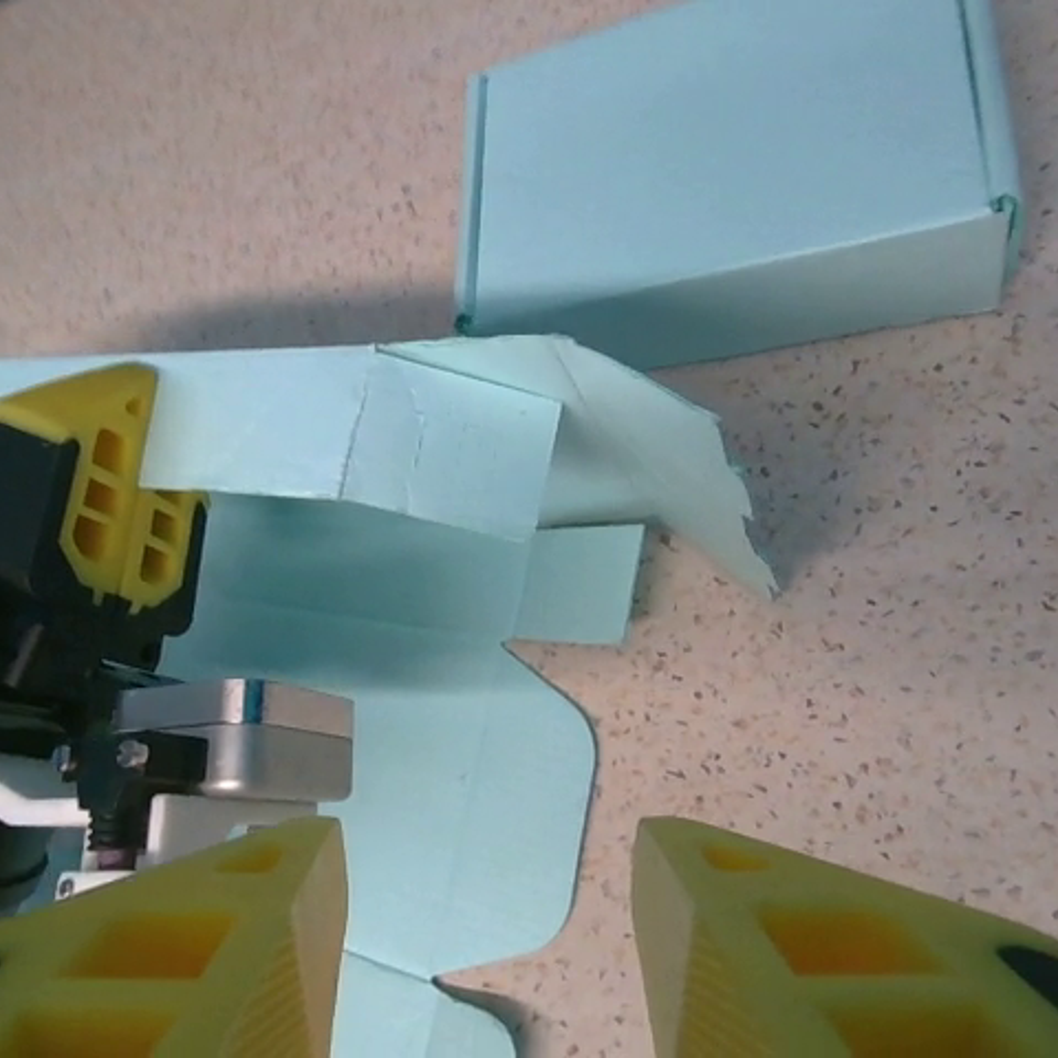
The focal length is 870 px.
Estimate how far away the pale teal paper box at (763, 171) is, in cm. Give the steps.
Physical size ≈ 15.1 cm
Edges: (462, 215), (1012, 135)
Apparent size = √((1012 − 462)² + (215 − 135)²) = 556 px
Depth = focal length × physical size ÷ apparent size = 870 × 15.1 ÷ 556 = 23.6 cm
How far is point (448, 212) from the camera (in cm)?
34.1
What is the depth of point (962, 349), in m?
0.239
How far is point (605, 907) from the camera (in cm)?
23.7
